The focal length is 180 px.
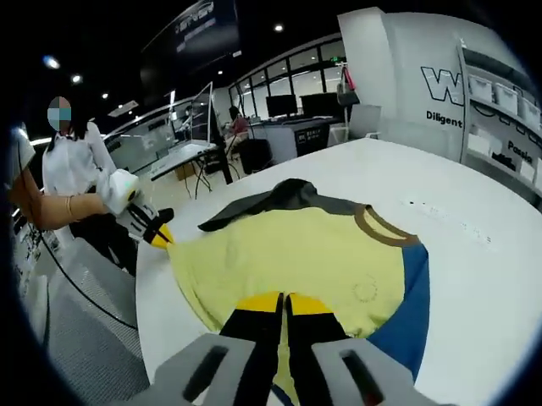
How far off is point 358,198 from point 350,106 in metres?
2.276

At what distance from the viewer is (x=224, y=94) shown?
5102 millimetres

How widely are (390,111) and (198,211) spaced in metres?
2.421

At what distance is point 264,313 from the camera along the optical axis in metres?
0.075

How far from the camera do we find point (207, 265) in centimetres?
28.2

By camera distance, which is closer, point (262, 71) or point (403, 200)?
point (403, 200)

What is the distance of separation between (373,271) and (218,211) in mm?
373

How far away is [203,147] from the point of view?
585 millimetres

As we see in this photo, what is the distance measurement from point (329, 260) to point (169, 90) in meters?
6.362

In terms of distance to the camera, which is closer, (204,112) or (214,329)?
(214,329)

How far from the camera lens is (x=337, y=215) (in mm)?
338

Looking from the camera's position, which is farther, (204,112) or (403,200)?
(204,112)

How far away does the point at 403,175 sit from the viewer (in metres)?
0.461

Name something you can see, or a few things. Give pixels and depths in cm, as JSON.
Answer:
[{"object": "blue panel", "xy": [406, 313], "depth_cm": 15.1}, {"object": "brown collar", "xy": [381, 228], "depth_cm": 28.7}]

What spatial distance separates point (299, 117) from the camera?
2.479 metres

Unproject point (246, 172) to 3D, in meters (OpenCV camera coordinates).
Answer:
(-0.557, -0.619, 2.734)

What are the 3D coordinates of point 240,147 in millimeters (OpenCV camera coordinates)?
(-624, -998, 2583)

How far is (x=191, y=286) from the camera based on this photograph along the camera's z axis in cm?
24.4
